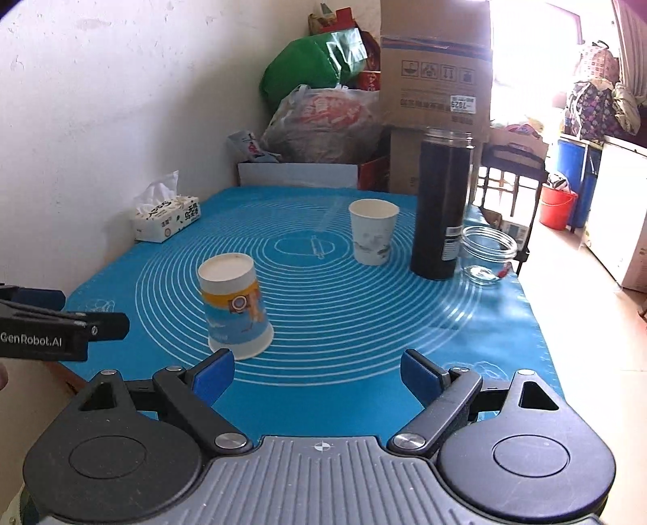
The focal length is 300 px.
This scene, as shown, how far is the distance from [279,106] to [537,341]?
96.7cm

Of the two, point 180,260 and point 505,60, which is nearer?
point 180,260

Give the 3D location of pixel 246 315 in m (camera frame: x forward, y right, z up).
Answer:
(0.263, -0.069, -0.027)

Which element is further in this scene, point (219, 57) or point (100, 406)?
point (219, 57)

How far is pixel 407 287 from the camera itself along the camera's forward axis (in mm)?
379

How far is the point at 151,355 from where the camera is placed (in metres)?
0.28

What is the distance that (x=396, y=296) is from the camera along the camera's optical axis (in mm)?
361

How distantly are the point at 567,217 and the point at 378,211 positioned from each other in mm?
2220

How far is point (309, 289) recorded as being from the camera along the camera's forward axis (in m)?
0.38

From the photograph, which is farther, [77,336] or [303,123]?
[303,123]

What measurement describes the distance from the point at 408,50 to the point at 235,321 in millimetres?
655

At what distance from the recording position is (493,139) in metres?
0.66

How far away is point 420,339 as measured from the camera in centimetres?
29.8

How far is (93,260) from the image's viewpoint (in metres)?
0.44

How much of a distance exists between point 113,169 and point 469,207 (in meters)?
0.79

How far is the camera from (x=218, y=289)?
0.801ft

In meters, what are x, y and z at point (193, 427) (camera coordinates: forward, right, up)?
(0.061, -0.031, -0.034)

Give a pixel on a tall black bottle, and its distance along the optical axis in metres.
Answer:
(441, 202), 0.337 metres

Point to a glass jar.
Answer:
(487, 255)
